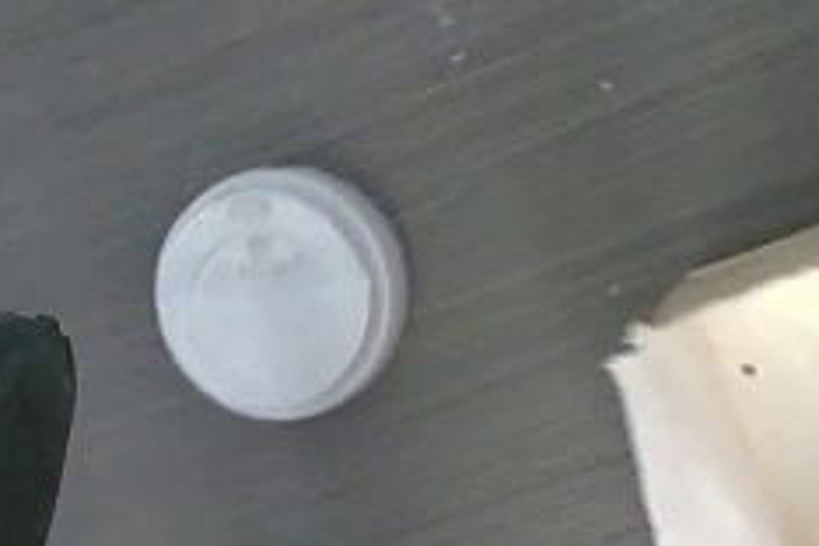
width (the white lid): 8.8 cm.
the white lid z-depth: 48.4 cm.
